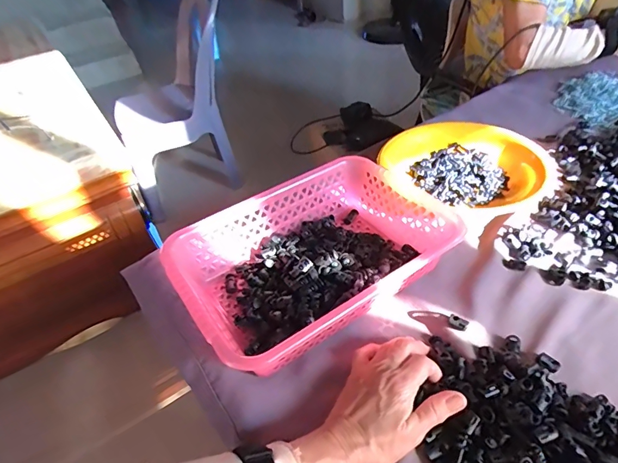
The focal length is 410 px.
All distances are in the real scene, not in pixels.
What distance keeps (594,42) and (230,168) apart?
1.25 m

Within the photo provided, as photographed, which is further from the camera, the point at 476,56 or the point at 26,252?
the point at 476,56

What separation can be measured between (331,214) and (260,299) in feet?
0.62

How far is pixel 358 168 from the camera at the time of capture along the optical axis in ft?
1.89

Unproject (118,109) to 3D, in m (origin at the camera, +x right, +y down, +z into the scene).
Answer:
(-0.545, -0.350, 1.190)

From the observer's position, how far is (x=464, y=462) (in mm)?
343

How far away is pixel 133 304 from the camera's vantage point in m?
1.10

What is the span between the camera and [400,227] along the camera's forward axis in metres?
0.55

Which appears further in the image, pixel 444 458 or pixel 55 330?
pixel 55 330

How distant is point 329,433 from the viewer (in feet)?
1.12

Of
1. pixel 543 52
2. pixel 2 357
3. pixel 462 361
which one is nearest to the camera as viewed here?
pixel 462 361

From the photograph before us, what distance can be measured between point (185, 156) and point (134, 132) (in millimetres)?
456

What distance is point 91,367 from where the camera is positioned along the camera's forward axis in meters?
1.14

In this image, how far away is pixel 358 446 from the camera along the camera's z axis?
0.33m

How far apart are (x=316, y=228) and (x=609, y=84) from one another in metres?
0.69

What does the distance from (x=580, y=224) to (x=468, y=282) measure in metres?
0.18

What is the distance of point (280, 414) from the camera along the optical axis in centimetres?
39.2

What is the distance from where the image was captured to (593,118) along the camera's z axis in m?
0.75

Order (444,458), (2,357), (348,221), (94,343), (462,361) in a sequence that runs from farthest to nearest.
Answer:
(94,343), (2,357), (348,221), (462,361), (444,458)

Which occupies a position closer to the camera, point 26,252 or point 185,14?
point 26,252

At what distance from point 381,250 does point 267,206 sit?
15.6 cm

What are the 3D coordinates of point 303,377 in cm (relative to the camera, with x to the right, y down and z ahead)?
(-0.5, 14.7, 41.7)

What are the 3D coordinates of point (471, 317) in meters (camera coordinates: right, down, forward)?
(0.179, 0.095, 0.455)
